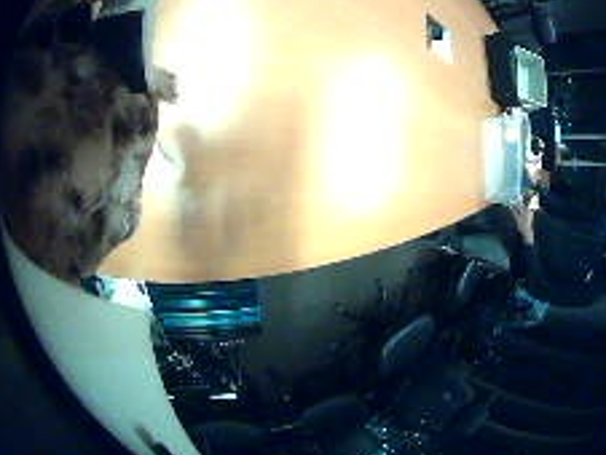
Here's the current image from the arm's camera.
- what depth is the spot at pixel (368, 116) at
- Approximately 14.8 inches
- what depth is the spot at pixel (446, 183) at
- Approximately 21.5 inches
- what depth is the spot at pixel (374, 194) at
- Approximately 17.5 inches
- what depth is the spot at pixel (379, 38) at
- Approximately 12.3 inches
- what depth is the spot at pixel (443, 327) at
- Approximately 65.6 inches
